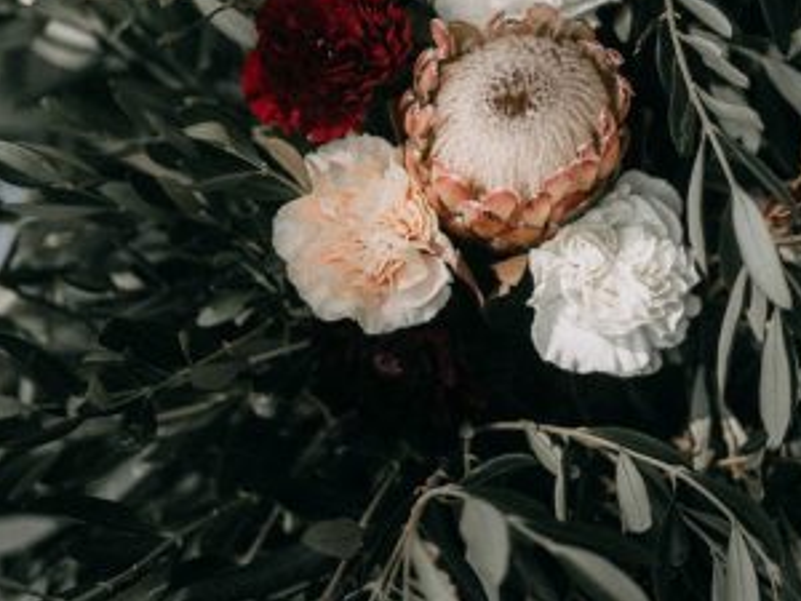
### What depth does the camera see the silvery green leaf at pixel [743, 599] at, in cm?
70.1 cm

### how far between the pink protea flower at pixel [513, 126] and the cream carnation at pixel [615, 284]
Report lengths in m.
0.063 m

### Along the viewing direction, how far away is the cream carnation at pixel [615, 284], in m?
0.722 m

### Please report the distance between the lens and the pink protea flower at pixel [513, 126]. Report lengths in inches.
28.9 in

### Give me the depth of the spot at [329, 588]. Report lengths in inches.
29.0 in

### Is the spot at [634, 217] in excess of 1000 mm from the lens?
No

